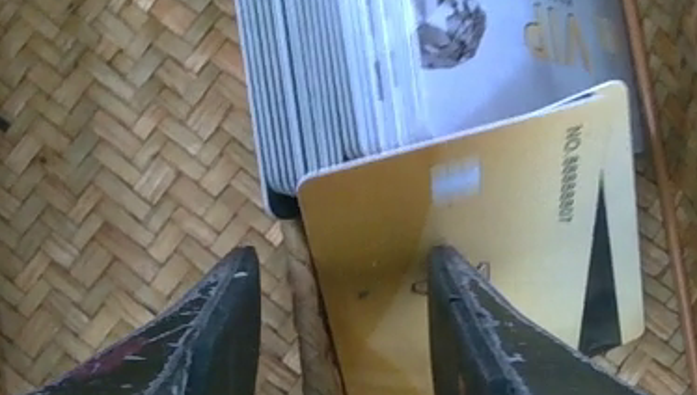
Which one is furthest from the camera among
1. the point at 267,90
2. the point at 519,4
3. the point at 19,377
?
the point at 19,377

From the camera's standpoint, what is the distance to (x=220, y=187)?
7.89 inches

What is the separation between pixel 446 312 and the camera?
118mm

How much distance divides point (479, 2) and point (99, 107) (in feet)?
0.34

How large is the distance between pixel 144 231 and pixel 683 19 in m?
0.13

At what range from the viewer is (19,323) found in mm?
203

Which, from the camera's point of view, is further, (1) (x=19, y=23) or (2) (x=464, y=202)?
(1) (x=19, y=23)

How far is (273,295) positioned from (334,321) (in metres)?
0.05

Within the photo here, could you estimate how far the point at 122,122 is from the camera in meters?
0.20

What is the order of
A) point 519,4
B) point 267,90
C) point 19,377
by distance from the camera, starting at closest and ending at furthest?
point 267,90
point 519,4
point 19,377

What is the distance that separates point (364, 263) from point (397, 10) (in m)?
0.04

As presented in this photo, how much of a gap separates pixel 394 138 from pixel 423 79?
0.037ft

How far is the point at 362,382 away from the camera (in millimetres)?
158

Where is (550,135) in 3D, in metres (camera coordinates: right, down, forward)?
(0.035, -0.011, 0.139)

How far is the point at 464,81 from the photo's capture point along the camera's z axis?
0.464 feet

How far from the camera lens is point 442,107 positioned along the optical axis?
136mm

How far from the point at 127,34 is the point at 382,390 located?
0.359 ft

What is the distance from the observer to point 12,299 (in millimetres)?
203

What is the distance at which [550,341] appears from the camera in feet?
0.33

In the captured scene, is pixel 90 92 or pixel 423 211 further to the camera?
pixel 90 92

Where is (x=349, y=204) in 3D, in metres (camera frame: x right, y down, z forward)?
(0.000, 0.001, 0.135)

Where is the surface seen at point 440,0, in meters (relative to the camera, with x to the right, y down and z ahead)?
(0.016, -0.034, 0.138)

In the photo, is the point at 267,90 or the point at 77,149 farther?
the point at 77,149
